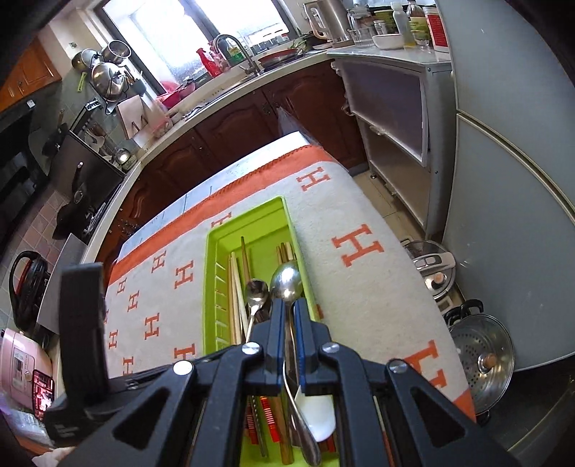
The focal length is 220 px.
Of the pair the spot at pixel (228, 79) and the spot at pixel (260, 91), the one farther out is the spot at pixel (228, 79).
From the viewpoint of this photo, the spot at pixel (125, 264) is 49.0 cm away.
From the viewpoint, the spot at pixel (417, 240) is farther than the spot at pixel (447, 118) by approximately 37.7 cm.
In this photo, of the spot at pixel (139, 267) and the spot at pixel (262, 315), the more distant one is the spot at pixel (139, 267).
